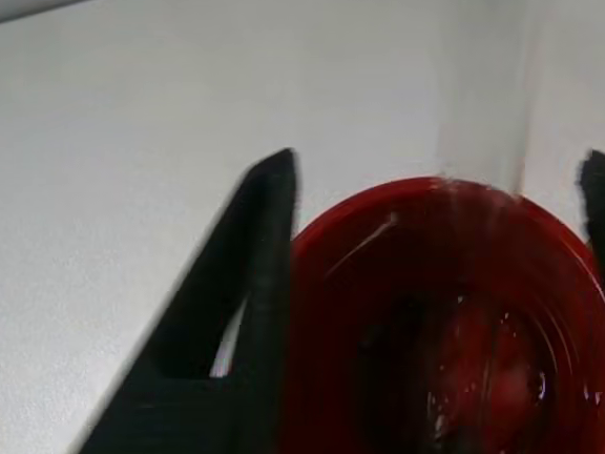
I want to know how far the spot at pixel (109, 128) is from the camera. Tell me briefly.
11.6in from the camera.

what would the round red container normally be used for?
holding food or liquid

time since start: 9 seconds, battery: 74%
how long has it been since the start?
it's been 9 seconds since the start.

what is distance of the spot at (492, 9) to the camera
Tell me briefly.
Roughly 10.5in from the viewpoint.

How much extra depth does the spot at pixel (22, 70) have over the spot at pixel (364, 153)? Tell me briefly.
Around 2.1in deeper.

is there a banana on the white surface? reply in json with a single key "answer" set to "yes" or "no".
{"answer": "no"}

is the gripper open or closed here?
it's open

